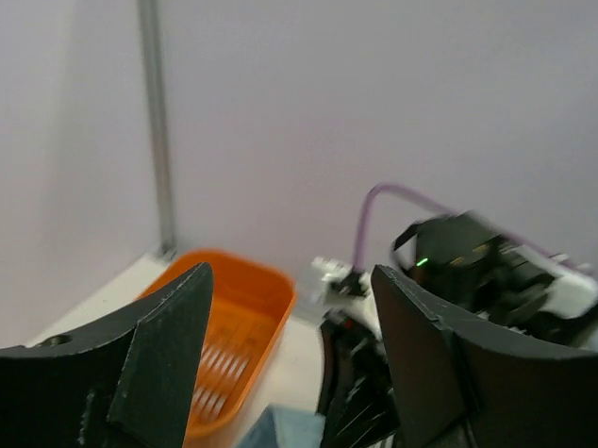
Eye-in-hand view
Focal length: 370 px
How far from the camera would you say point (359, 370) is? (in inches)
11.3
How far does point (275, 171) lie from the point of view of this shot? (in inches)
33.5
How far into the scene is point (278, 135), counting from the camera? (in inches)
31.6
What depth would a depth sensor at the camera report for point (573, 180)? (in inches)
24.4
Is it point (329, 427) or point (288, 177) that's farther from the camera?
point (288, 177)
